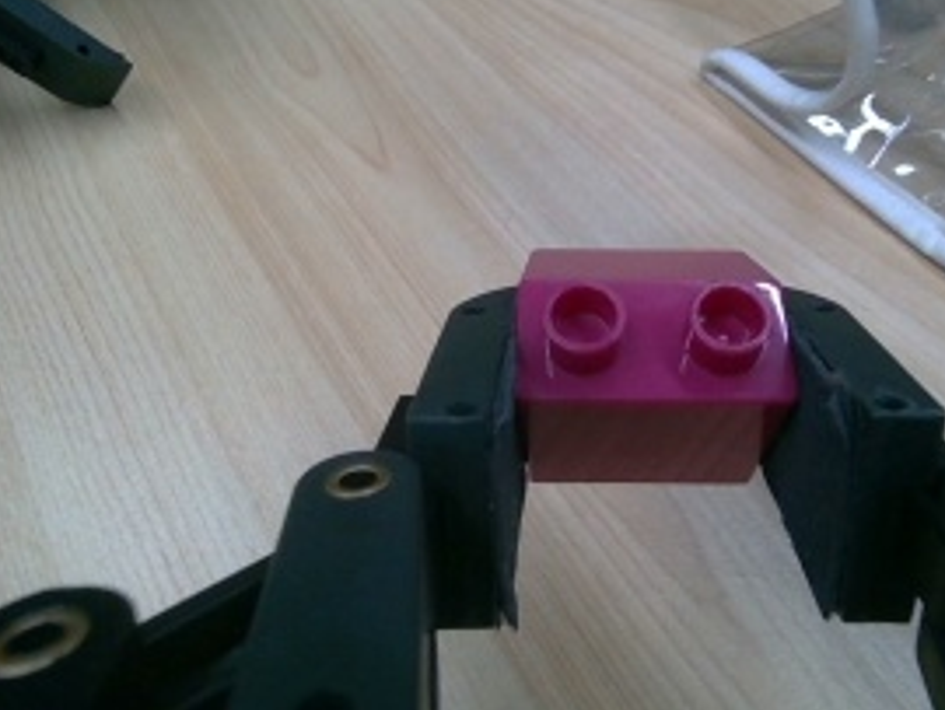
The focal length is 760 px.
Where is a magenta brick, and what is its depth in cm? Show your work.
Pixel: (656, 355)
Opposite edges: (519, 367), (792, 367)
Apparent span = 792 - 519 = 273 px
Actual span: about 3.1 cm
Depth = focal length * actual span / apparent span = 760 * 3.1 / 273 = 8.6 cm
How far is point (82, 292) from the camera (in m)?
0.19
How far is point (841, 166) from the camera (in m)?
0.21
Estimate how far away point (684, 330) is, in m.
0.09
